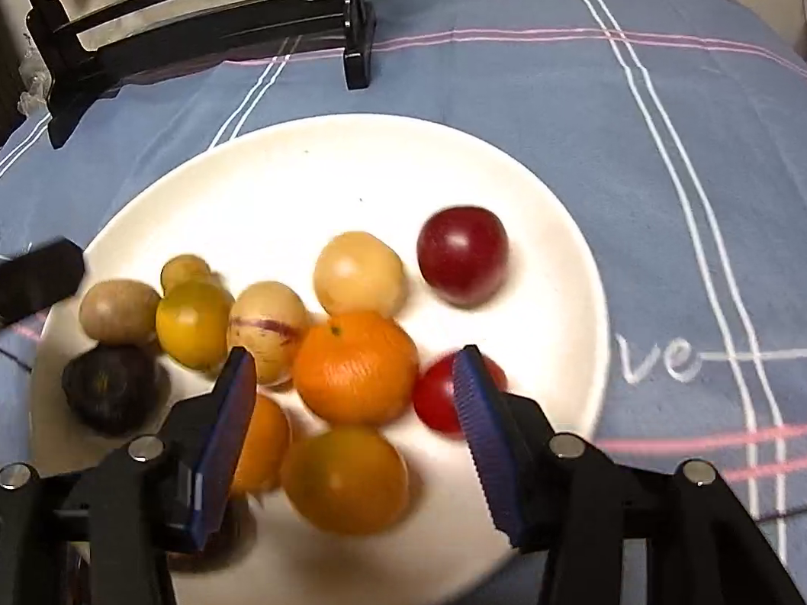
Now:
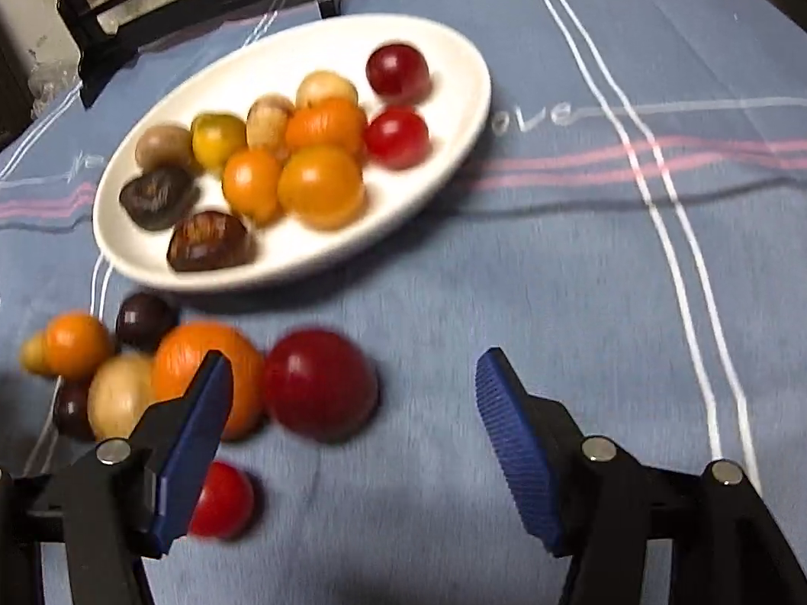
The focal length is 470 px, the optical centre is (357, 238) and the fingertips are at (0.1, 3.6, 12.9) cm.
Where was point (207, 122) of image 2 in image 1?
[176, 298]
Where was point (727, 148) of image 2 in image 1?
out of view
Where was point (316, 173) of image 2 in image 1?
[347, 479]
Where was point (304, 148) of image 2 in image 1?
[326, 420]
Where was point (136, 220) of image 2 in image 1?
[85, 420]
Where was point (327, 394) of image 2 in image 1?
out of view
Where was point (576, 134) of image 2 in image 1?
[695, 399]
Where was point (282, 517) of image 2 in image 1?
out of view
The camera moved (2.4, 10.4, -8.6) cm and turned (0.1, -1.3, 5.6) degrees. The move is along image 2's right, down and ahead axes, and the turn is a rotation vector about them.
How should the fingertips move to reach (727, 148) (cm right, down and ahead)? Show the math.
Same point in image 1: out of view, so can't triangulate
Estimated depth: about 18.0 cm
Right of the camera: about 18.7 cm
Down from the camera: about -4.6 cm
Offset = (right, down, depth) - fingertips = (18.7, -4.6, 18.0) - (0.1, 3.6, 12.9) = (18.6, -8.2, 5.1) cm
If I closed now, would that point be between the fingertips? no
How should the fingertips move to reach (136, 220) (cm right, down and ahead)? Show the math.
Same point in image 1: (85, 420)
Lens distortion: too large to triangulate
Estimated depth: about 26.2 cm
Right of the camera: about -13.4 cm
Down from the camera: about -1.1 cm
Offset = (right, down, depth) - fingertips = (-13.4, -1.1, 26.2) - (0.1, 3.6, 12.9) = (-13.5, -4.7, 13.3) cm
If I closed now, would that point be between the fingertips? no
